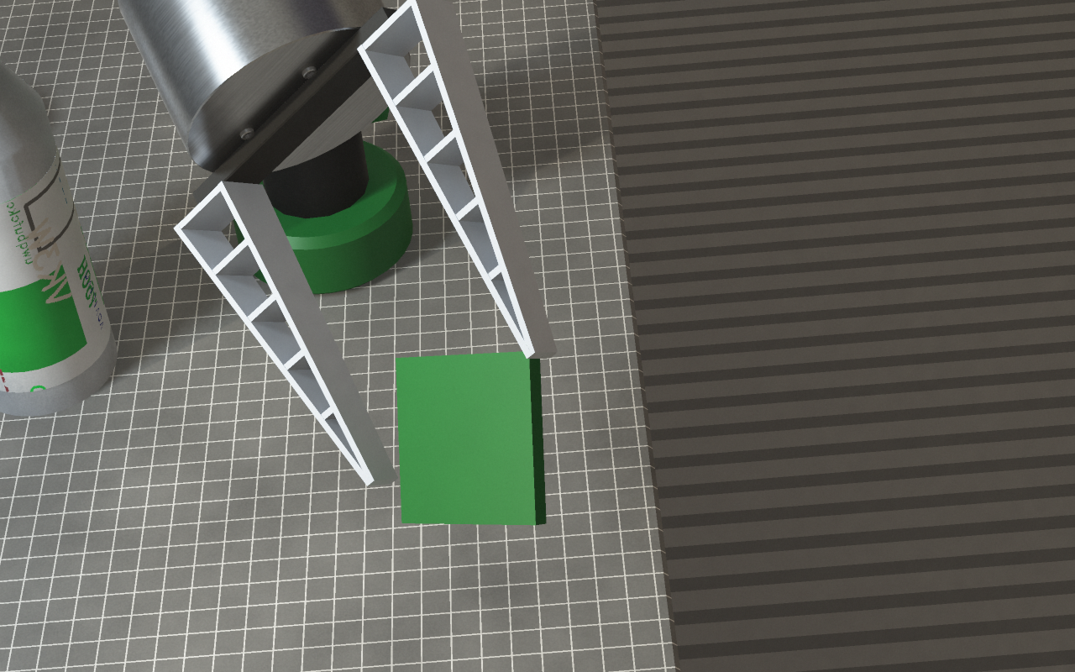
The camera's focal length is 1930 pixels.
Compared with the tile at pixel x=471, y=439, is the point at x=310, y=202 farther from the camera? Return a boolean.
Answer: True
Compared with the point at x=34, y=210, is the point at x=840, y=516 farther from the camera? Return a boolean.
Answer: True
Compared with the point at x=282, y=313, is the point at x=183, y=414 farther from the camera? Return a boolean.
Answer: True
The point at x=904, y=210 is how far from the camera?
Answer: 2148 mm.
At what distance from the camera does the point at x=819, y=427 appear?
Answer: 1915 mm.
